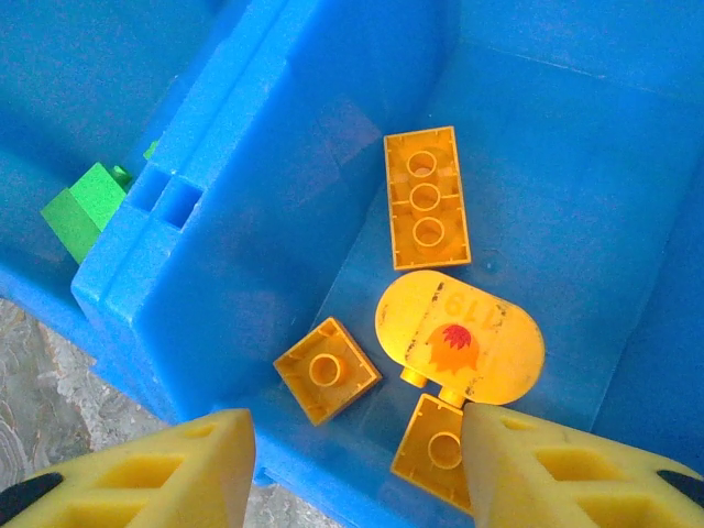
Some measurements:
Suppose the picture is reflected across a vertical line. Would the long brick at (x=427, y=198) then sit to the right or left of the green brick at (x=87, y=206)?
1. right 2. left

2. left

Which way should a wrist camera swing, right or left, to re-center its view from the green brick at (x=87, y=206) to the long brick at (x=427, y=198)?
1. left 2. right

2. right

